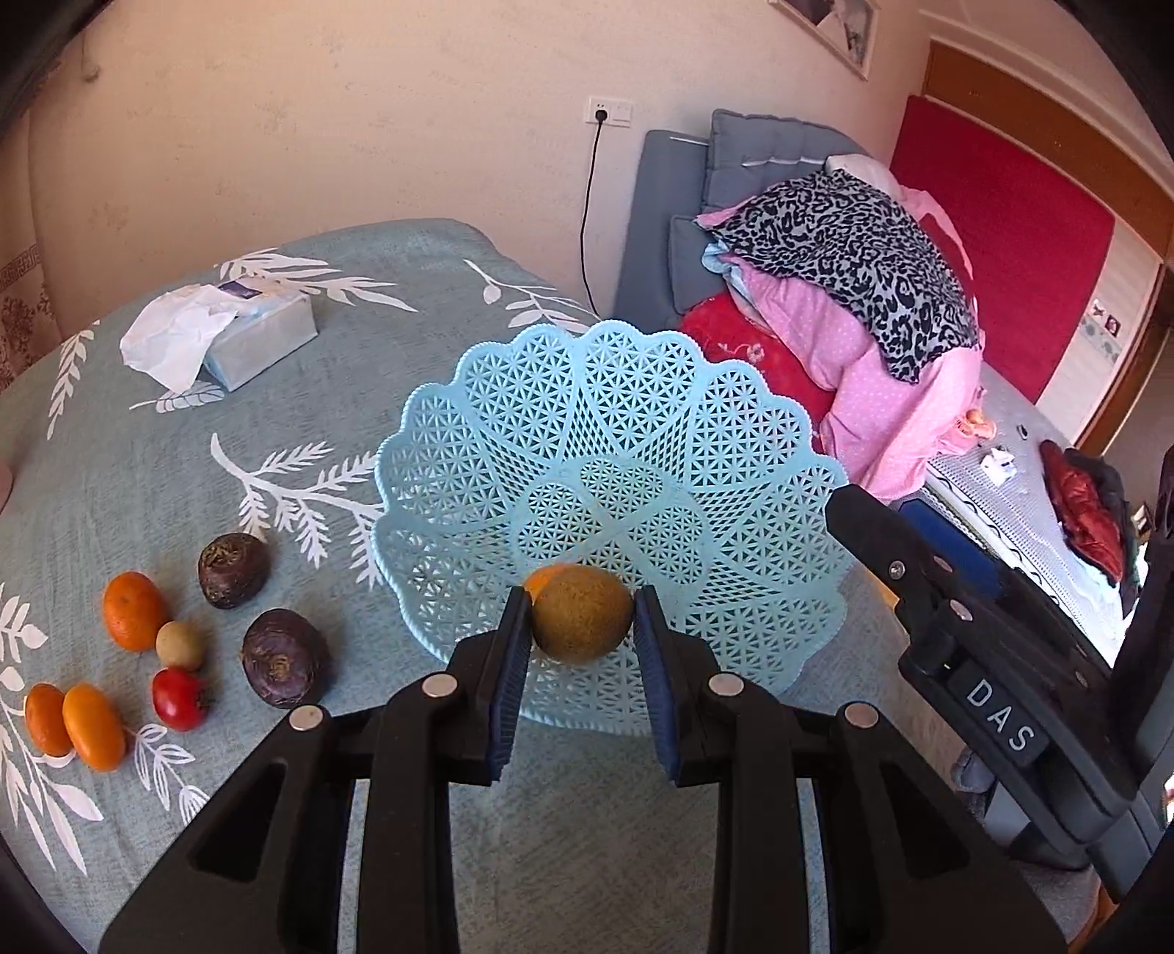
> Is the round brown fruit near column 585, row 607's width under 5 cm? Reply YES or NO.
YES.
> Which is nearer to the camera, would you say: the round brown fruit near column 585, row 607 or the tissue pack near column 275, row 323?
round brown fruit
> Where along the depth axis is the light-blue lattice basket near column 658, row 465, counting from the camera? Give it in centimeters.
26.1
